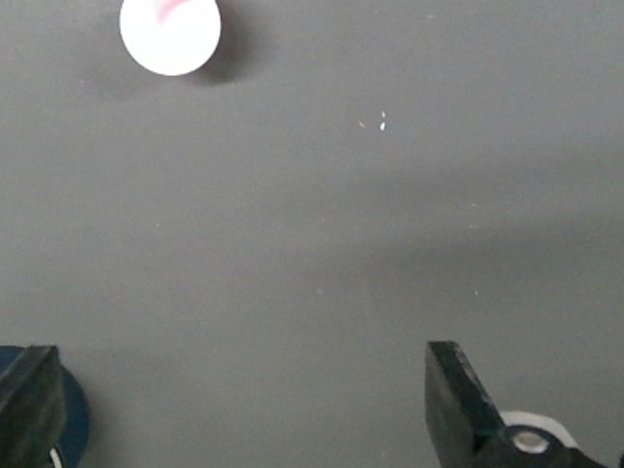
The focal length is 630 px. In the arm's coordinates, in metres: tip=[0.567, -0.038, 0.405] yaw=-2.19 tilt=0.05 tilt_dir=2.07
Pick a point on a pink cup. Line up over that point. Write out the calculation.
Pink cup: at (169, 23)
Where the gripper would land: (284, 155)
Error right in the image ~ -0.091 m
Error up in the image ~ 0.118 m
Image right, in the arm's axes = (cos(yaw), sin(yaw)) = (cos(-2.19), sin(-2.19)) = (-0.580, -0.814)
Image up, in the arm's axes = (-sin(yaw), cos(yaw)) = (0.814, -0.580)
Move = error right * image right + error up * image up = -0.091 * (-0.580, -0.814) + 0.118 * (0.814, -0.580) = (0.149, 0.006) m
Target = tip + move = (0.567, -0.038) + (0.149, 0.006) = (0.716, -0.032) m
Distance to move = sqrt(0.149**2 + 0.006**2) = 0.149 m
Lined up before the move (within 0.02 m)? 0.149 >= 0.02, so no
